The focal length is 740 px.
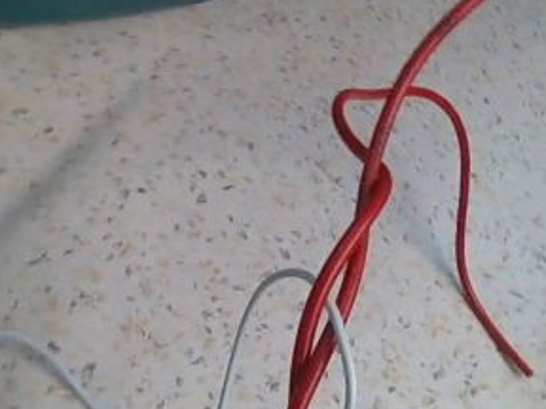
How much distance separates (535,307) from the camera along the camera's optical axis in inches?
11.59

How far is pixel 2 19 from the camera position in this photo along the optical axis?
0.759 feet

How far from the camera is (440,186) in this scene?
301 mm

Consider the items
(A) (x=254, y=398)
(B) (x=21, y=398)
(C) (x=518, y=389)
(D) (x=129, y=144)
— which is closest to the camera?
(B) (x=21, y=398)

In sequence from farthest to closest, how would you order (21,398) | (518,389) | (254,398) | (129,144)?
(518,389) → (129,144) → (254,398) → (21,398)

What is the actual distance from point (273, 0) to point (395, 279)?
126mm

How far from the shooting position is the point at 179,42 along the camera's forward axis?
0.898ft

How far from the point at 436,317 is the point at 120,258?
0.117 metres

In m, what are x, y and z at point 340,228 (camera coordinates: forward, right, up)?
(0.269, 0.024, -0.008)

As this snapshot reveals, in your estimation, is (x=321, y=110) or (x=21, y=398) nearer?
(x=21, y=398)

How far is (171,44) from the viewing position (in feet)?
0.890

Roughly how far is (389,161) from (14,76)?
14.5 centimetres

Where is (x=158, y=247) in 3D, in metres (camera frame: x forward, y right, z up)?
(0.231, -0.036, -0.013)

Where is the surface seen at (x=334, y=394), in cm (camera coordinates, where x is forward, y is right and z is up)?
(23.6, 1.9, -6.1)

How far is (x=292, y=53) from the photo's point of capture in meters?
0.299

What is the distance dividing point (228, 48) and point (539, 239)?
0.496 feet

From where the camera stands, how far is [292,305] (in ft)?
0.801

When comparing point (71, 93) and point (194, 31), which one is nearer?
point (71, 93)

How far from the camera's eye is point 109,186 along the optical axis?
0.233 m

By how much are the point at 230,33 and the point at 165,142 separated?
6.2cm

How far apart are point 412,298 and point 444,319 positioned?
0.015 m

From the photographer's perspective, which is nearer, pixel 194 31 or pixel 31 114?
pixel 31 114

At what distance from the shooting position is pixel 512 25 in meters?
0.379
